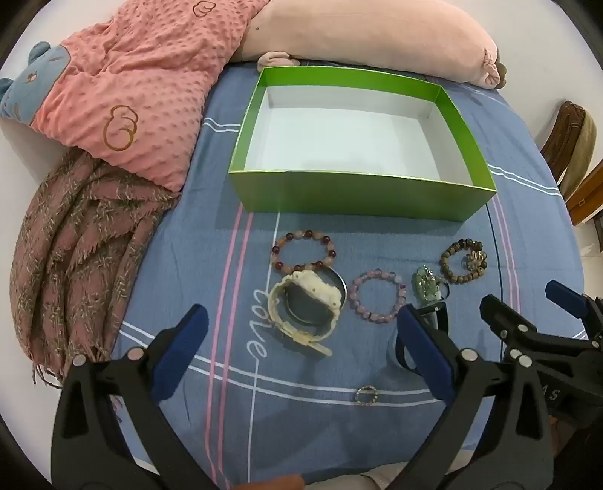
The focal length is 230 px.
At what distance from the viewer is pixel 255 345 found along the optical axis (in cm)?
20.2

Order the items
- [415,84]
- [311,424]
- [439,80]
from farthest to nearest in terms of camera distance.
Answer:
1. [439,80]
2. [415,84]
3. [311,424]

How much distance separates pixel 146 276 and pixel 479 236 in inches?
16.47

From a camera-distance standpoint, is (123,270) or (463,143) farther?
(463,143)

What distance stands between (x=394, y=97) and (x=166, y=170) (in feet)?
1.115

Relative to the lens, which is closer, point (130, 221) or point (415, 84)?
point (130, 221)

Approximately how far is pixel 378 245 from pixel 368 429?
0.194 meters

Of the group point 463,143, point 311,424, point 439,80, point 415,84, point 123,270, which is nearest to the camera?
point 311,424

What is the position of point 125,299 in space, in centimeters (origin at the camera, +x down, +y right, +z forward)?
(7.0, -20.7, 20.9)

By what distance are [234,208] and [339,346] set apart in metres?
0.187

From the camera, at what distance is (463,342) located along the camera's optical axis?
7.50 inches

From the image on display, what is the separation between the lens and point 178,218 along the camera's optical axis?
0.833 feet

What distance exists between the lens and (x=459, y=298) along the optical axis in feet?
0.689

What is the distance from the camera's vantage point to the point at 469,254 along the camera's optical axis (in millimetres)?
228

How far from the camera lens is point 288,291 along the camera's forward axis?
22.1cm

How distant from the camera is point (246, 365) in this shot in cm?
19.4

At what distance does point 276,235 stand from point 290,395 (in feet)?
0.539

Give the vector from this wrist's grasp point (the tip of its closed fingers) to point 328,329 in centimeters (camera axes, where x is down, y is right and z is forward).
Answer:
(5.0, 2.5, 7.6)

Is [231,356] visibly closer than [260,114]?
Yes

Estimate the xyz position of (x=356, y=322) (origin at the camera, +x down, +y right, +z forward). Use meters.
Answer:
(0.079, 0.053, 0.208)

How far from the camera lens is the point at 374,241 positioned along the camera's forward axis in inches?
9.42

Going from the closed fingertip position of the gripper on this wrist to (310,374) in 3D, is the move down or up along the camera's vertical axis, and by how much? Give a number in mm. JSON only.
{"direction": "down", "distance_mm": 91}

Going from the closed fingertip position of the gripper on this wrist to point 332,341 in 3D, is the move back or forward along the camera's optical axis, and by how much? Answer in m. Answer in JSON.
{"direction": "forward", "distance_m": 0.071}

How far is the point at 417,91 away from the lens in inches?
10.62

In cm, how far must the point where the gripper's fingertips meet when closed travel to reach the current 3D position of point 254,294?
10.4

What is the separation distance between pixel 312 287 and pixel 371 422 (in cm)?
15.3

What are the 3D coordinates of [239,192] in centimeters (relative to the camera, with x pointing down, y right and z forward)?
(-4.6, -6.1, 21.7)
